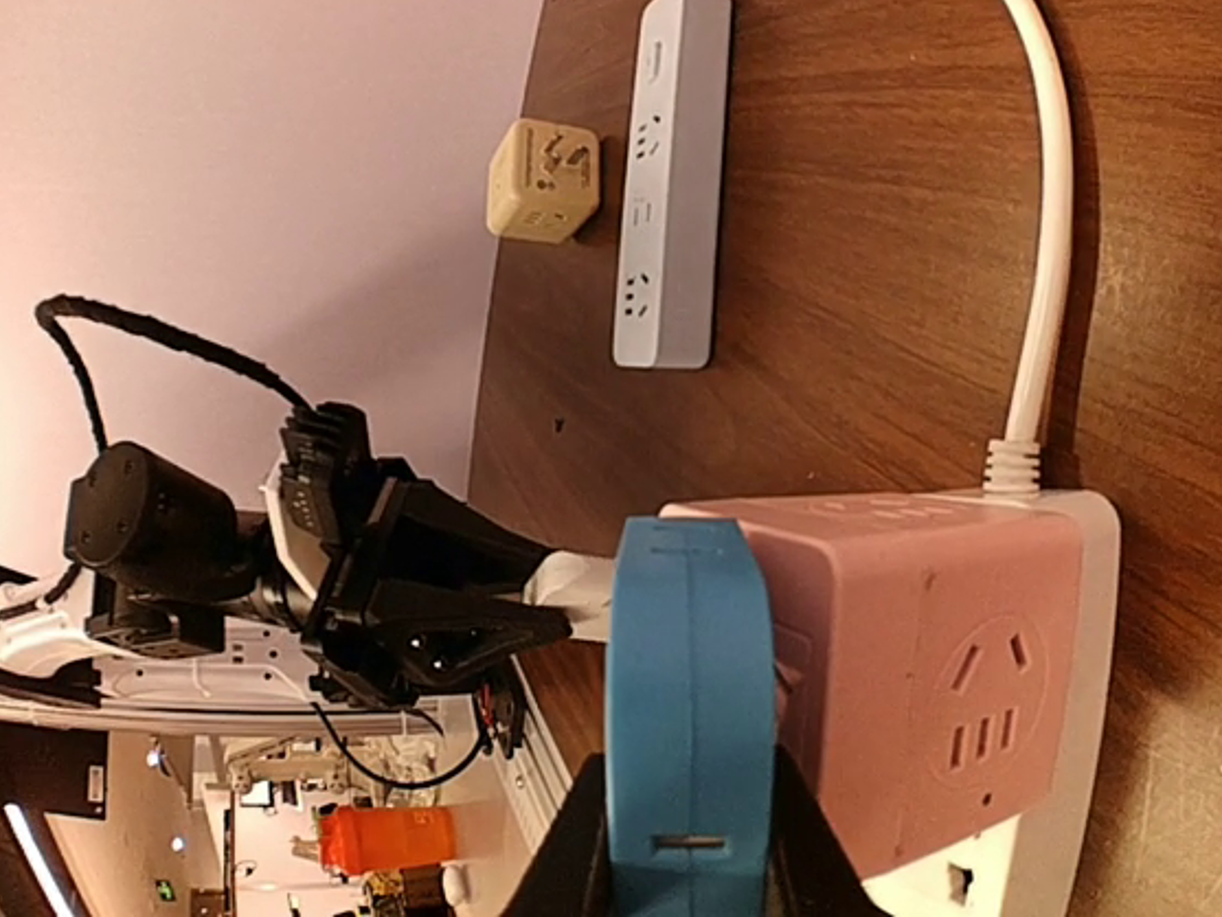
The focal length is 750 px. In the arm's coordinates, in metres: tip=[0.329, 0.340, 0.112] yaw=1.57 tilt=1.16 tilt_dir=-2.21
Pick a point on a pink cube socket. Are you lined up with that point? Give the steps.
Pink cube socket: at (935, 676)
Where the gripper would land if it went straight down: (1066, 671)
Offset right in the image ~ 0.006 m (measured in the arm's xy plane; from this camera angle, the point appears left of the landing spot)
Offset up in the image ~ 0.010 m
Image right, in the arm's axes = (cos(yaw), sin(yaw)) = (cos(1.57), sin(1.57)) = (0.001, 1.000)
Image up, in the arm's axes = (-sin(yaw), cos(yaw)) = (-1.000, 0.001)
Move = offset right * image right + offset up * image up = 0.006 * (0.001, 1.000) + 0.010 * (-1.000, 0.001) = (-0.010, 0.006) m
New position = tip + move = (0.329, 0.340) + (-0.010, 0.006) = (0.319, 0.346) m
Distance to move = sqrt((-0.010)**2 + 0.006**2) = 0.012 m
Lined up (within 0.02 m)? 0.012 < 0.02, so yes
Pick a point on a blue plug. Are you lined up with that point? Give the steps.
Blue plug: at (689, 698)
Where the gripper would land if it went straight down: (1066, 671)
Offset right in the image ~ 0.019 m (measured in the arm's xy plane; from this camera angle, the point appears left of the landing spot)
Offset up in the image ~ 0.019 m (measured in the arm's xy plane; from this camera angle, the point appears below the landing spot)
Image right, in the arm's axes = (cos(yaw), sin(yaw)) = (cos(1.57), sin(1.57)) = (0.001, 1.000)
Image up, in the arm's axes = (-sin(yaw), cos(yaw)) = (-1.000, 0.001)
Move = offset right * image right + offset up * image up = 0.019 * (0.001, 1.000) + 0.019 * (-1.000, 0.001) = (-0.019, 0.019) m
New position = tip + move = (0.329, 0.340) + (-0.019, 0.019) = (0.310, 0.359) m
Distance to move = sqrt((-0.019)**2 + 0.019**2) = 0.027 m
Lined up (within 0.02 m)? 0.027 >= 0.02, so no
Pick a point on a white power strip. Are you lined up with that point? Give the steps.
White power strip: at (1056, 830)
Where the gripper would land if it went straight down: (1066, 671)
Offset right in the image ~ -0.001 m
Offset up in the image ~ -0.038 m
Image right, in the arm's axes = (cos(yaw), sin(yaw)) = (cos(1.57), sin(1.57)) = (0.001, 1.000)
Image up, in the arm's axes = (-sin(yaw), cos(yaw)) = (-1.000, 0.001)
Move = offset right * image right + offset up * image up = -0.001 * (0.001, 1.000) + (-0.038) * (-1.000, 0.001) = (0.038, -0.001) m
New position = tip + move = (0.329, 0.340) + (0.038, -0.001) = (0.367, 0.339) m
Distance to move = sqrt(0.038**2 + (-0.001)**2) = 0.038 m
Lined up (within 0.02 m)? 0.038 >= 0.02, so no
